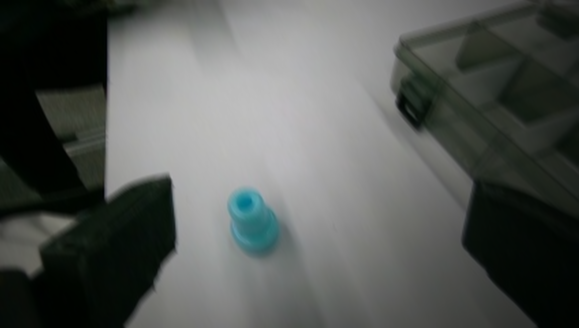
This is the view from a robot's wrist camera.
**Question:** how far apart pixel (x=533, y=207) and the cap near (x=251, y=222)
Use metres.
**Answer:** 0.109

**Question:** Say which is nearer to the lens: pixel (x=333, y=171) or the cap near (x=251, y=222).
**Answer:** cap near (x=251, y=222)

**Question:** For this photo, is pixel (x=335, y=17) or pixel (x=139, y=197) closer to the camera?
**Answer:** pixel (x=139, y=197)

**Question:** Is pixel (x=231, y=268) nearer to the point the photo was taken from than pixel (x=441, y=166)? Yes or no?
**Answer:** yes

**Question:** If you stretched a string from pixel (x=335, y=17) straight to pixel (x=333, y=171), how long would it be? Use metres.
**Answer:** 0.196

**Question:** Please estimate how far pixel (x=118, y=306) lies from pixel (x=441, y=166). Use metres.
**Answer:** 0.190

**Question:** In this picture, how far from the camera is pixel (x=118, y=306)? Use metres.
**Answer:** 0.065

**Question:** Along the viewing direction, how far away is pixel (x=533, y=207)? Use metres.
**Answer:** 0.067

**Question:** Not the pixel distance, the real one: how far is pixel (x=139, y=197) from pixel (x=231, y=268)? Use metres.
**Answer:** 0.102

